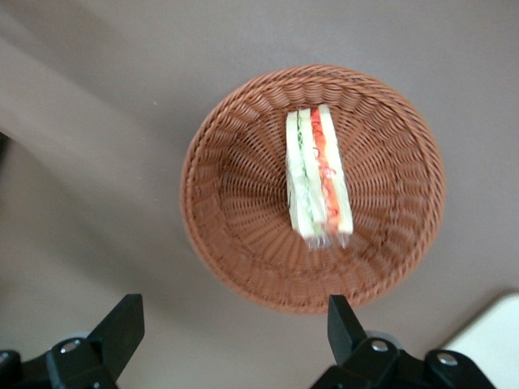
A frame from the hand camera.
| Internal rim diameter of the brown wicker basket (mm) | 273 millimetres |
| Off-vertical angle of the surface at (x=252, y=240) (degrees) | 86° |
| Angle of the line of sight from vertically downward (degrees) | 17° |
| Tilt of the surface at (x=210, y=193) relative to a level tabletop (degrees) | 59° |
